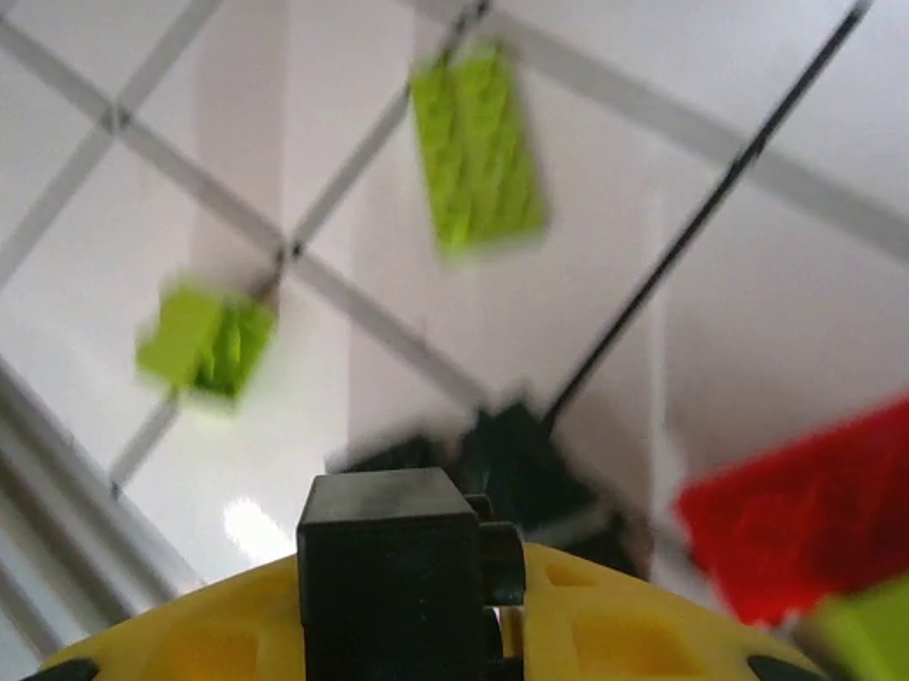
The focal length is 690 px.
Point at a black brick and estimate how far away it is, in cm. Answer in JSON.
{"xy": [522, 464], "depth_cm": 16.0}
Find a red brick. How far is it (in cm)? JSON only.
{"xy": [832, 493], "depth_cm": 14.9}
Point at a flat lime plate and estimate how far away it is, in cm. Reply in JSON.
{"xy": [477, 147], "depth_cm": 20.5}
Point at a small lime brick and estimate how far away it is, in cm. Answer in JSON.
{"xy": [206, 341], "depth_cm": 19.5}
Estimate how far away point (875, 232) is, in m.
0.178
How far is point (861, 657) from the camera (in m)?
0.134
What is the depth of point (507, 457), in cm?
16.1
